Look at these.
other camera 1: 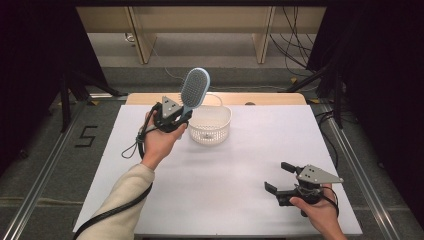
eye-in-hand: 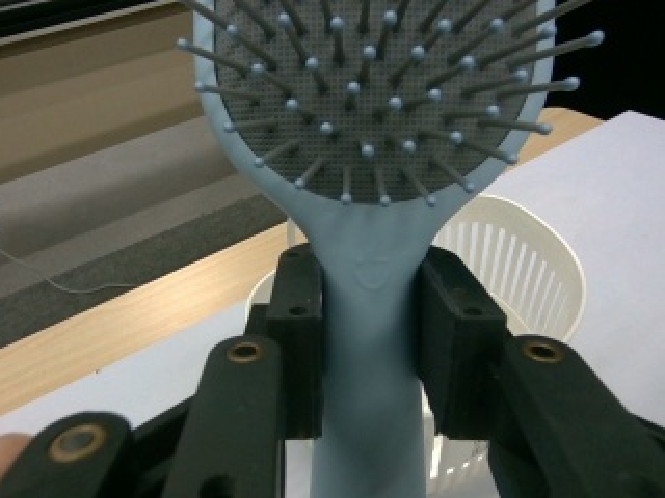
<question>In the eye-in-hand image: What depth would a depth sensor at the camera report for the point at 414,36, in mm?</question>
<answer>roughly 78 millimeters</answer>
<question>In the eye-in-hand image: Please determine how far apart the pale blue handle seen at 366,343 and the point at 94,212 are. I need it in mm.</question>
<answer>roughly 1997 millimeters</answer>
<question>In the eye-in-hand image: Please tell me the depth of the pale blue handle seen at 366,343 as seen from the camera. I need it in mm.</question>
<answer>roughly 93 millimeters</answer>
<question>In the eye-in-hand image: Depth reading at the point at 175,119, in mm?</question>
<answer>roughly 1573 millimeters</answer>
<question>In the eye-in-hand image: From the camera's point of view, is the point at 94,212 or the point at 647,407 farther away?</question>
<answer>the point at 94,212</answer>
